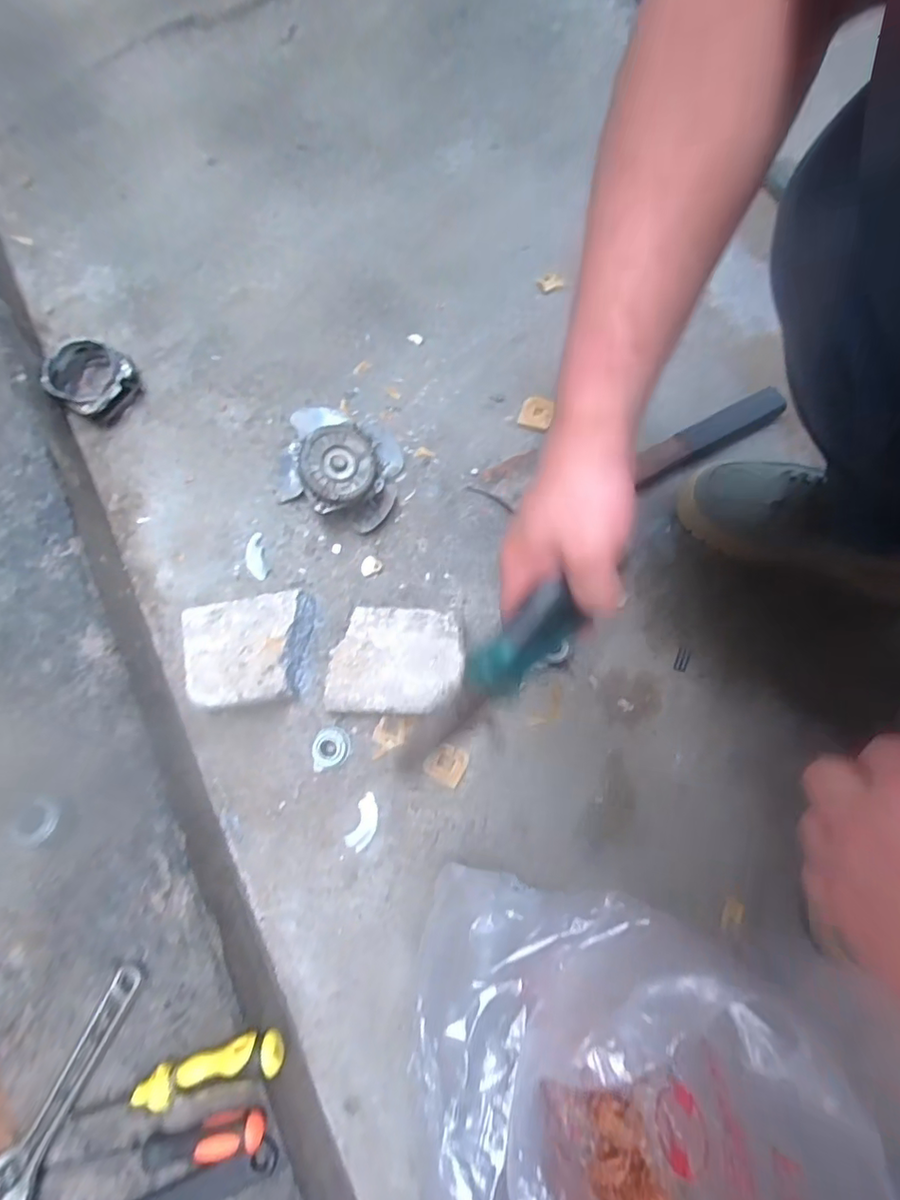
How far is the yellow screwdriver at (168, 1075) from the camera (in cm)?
42.2
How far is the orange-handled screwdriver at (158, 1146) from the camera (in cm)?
41.1
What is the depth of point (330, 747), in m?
0.57
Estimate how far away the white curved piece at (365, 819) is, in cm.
56.2
